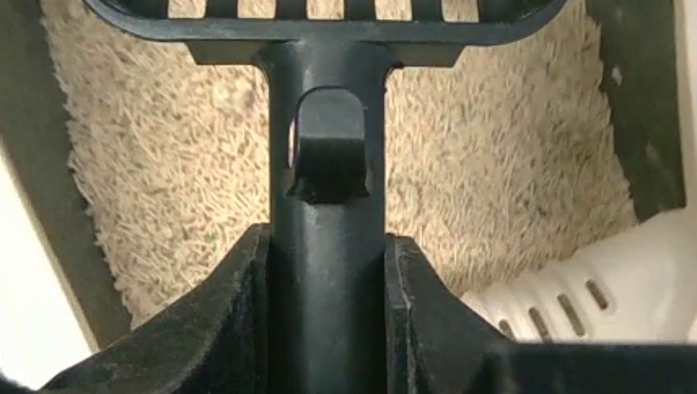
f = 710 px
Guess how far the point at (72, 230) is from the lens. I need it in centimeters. 28.5 cm
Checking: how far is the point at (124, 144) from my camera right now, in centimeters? 29.9 cm
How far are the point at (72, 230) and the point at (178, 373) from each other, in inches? 8.9 in
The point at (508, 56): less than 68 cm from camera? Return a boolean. True
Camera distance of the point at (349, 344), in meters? 0.122 m
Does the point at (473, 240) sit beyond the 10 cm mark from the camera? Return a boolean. True
